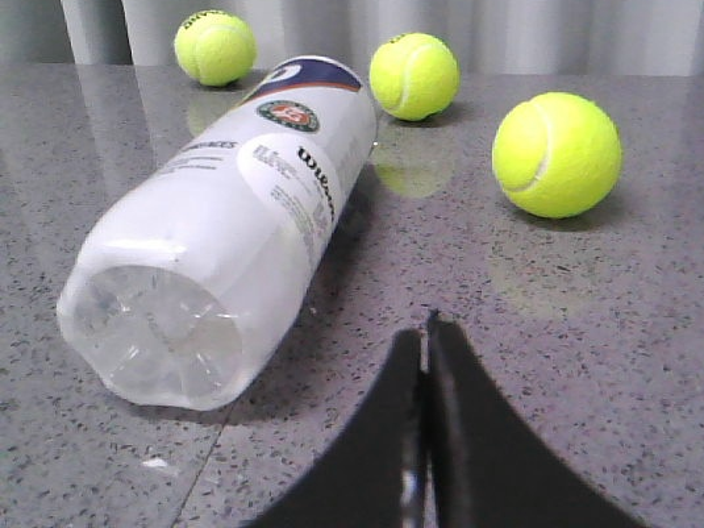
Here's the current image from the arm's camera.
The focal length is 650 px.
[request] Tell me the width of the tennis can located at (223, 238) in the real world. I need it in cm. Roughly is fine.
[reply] 7 centimeters
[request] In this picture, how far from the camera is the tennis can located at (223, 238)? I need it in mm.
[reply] 205 millimeters
